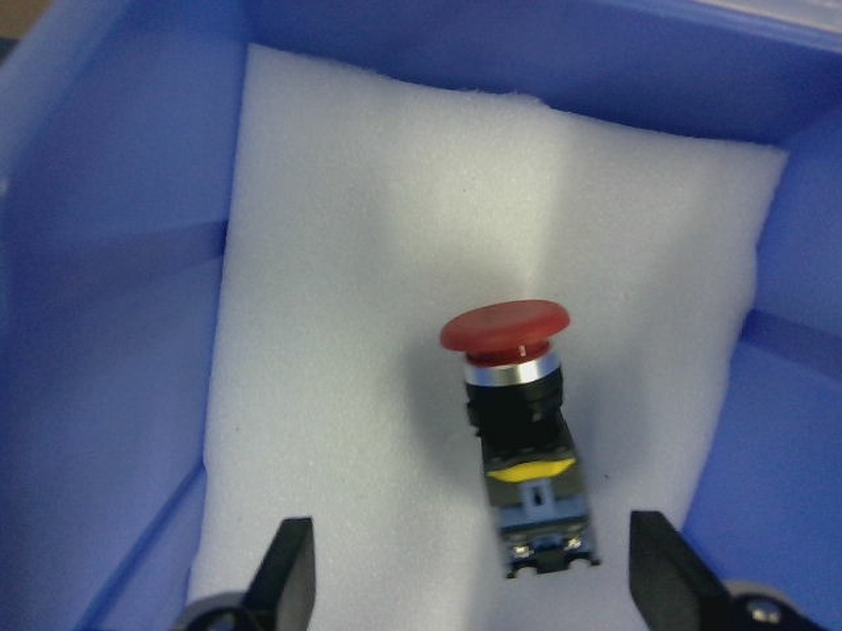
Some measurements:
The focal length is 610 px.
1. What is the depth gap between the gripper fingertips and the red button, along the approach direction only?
0.7 inches
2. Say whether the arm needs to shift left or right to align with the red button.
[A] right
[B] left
[A] right
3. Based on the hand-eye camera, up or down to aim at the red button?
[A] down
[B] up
[B] up
